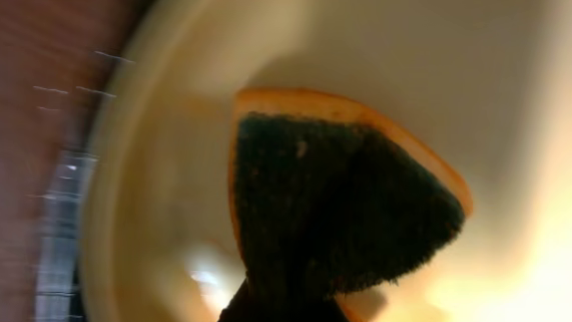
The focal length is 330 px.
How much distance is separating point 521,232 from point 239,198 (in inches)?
3.64

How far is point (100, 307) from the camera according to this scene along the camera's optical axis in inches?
3.68

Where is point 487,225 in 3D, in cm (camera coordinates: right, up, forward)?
(6.5, -2.1, 10.4)

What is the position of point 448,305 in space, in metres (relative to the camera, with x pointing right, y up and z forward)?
(0.056, -0.050, 0.111)

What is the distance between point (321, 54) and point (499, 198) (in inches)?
2.83

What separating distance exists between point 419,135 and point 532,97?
0.111 feet

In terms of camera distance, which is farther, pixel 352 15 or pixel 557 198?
pixel 557 198

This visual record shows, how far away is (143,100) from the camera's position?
81 millimetres

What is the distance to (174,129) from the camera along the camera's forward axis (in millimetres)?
86

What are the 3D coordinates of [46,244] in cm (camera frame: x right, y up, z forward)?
(-6.9, -2.4, 9.2)

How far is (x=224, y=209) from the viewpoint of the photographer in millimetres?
94

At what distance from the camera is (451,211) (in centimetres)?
10.0

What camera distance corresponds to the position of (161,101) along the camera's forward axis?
83 millimetres

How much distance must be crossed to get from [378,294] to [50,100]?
111mm

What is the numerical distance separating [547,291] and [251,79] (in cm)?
12.4

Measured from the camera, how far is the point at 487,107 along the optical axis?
0.093 metres

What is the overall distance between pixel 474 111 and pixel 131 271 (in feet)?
0.357

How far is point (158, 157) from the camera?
0.286 ft

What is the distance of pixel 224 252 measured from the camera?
9.8 centimetres
